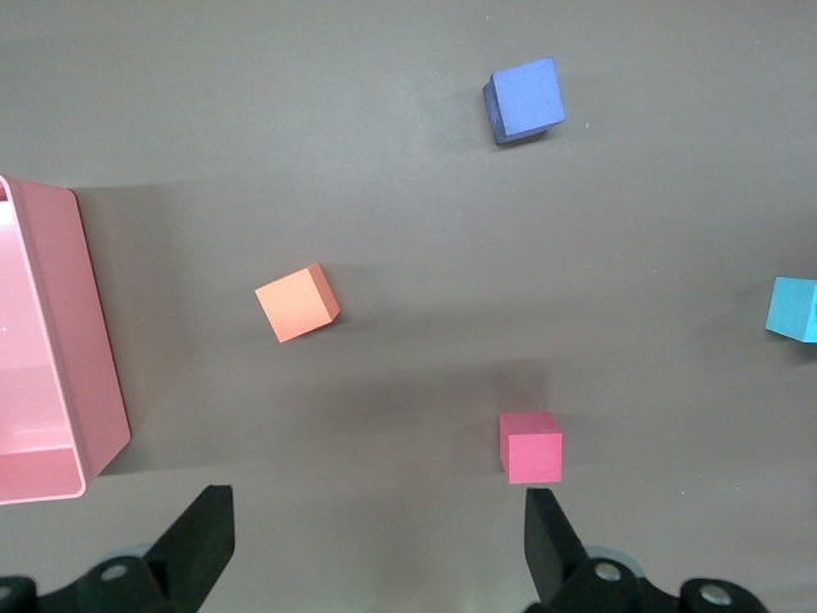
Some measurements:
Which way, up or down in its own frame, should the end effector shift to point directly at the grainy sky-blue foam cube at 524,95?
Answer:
Up.
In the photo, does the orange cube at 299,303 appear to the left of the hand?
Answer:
Yes.
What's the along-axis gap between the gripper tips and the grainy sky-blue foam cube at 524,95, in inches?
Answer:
Approx. 12.6 in.
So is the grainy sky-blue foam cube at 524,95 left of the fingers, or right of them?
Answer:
Right.
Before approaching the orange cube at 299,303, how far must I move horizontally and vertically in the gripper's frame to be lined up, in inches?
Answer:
Left 4.1 in; up 1.6 in.
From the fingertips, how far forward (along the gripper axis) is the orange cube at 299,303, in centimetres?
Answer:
Approx. 33.9 cm.
